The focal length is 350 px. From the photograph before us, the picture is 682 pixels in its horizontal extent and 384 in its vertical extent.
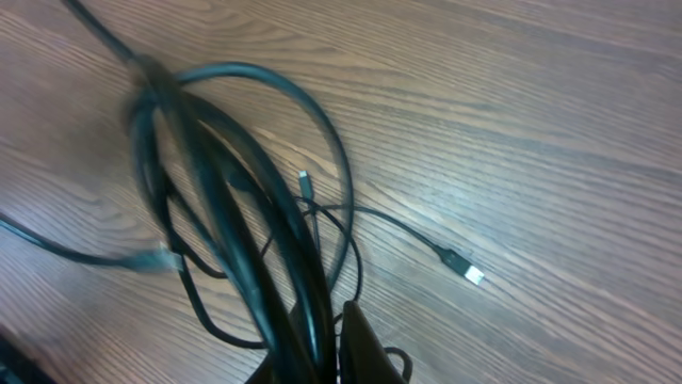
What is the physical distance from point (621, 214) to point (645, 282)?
58 mm

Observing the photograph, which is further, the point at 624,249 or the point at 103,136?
the point at 103,136

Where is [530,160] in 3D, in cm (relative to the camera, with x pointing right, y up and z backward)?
(18.2, 2.8, -32.5)

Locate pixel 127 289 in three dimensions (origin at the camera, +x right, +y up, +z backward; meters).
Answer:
(-0.244, -0.115, -0.398)

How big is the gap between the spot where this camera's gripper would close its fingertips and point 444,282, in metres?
0.26

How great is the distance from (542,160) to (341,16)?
0.27 meters

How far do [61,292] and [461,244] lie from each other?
0.47 m

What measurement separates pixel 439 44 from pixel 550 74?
112mm

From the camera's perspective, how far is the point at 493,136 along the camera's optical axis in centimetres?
33.6

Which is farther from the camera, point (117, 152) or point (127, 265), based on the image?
point (117, 152)

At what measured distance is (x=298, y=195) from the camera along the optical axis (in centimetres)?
37.0

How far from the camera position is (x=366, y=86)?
1.230 ft

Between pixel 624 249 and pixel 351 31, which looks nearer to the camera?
pixel 624 249

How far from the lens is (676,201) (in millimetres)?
294

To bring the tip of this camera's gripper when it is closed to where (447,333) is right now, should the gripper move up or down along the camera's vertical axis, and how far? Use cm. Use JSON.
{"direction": "down", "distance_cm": 9.6}

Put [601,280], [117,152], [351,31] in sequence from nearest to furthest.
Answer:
1. [601,280]
2. [351,31]
3. [117,152]

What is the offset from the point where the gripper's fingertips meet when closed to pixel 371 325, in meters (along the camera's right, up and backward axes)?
(0.032, -0.096, -0.237)

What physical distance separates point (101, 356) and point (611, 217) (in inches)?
21.45

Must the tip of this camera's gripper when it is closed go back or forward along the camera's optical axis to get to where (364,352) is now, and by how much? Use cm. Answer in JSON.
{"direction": "back", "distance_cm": 3.0}

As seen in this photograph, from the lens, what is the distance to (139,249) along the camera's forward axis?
0.40 metres

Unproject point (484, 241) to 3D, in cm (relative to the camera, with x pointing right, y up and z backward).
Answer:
(13.7, -4.8, -32.2)

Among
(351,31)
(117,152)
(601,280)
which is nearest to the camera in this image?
(601,280)

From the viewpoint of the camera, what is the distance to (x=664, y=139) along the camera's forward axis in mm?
303

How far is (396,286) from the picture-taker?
0.33 metres

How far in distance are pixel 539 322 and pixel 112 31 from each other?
0.62 metres

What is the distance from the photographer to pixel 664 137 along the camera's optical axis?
0.30m

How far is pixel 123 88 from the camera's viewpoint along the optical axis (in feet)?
1.48
